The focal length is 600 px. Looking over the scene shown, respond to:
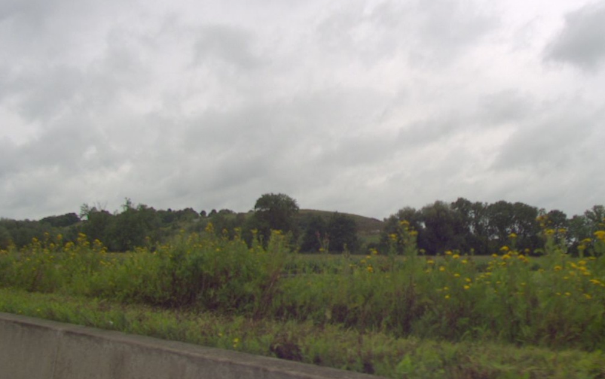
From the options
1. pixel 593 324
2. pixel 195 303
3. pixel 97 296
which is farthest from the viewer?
pixel 97 296

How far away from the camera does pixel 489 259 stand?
14.7 feet

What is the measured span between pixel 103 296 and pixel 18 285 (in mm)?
2770

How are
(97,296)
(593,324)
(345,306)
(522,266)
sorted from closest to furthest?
(593,324) → (522,266) → (345,306) → (97,296)

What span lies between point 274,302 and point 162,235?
2131 millimetres

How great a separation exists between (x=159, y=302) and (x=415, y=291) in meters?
3.17

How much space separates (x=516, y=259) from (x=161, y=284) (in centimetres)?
410

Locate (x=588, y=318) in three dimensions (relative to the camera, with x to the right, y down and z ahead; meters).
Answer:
(1.72, 0.75, 3.44)

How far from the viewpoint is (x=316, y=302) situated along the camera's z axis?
512 cm

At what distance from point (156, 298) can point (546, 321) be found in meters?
4.40

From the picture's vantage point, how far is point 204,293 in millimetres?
6307

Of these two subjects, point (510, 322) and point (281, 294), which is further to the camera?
point (281, 294)

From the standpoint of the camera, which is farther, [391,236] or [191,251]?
[191,251]

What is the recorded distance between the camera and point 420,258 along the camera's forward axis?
5.29m

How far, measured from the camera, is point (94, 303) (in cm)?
704

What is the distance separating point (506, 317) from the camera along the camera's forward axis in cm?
421

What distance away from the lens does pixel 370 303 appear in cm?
485

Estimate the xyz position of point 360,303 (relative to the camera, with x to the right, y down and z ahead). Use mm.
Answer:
(476, 903, 4786)

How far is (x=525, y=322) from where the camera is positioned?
12.8 feet

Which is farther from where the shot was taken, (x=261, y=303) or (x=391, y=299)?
(x=261, y=303)

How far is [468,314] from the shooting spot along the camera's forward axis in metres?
4.03

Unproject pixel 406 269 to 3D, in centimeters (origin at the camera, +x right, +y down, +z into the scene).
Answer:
(83, 62, 468)

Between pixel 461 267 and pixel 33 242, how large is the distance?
354 inches
